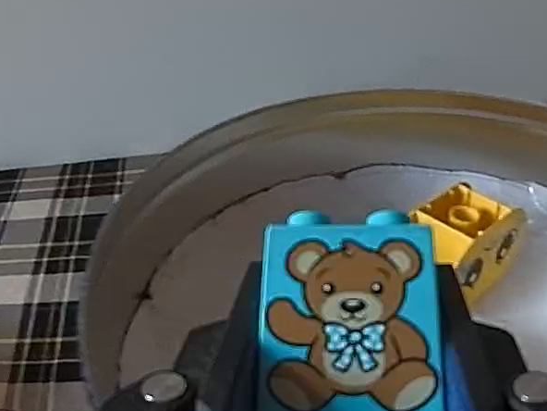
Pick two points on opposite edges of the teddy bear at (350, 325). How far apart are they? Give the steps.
Physical size ≈ 2.5 cm
Edges: (267, 327), (412, 325)
Size in the image = √((412 - 267)² + (327 - 325)²) = 145 px
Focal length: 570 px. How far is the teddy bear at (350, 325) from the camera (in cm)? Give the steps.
Distance from the camera = focal length · physical size / size in the image = 570 · 2.5 / 145 = 9.8 cm
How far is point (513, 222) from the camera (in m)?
0.237
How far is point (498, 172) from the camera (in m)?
0.312
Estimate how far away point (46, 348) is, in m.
0.206
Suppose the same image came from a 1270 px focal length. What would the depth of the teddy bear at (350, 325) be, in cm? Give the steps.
Distance from the camera = focal length · physical size / size in the image = 1270 · 2.5 / 145 = 21.9 cm
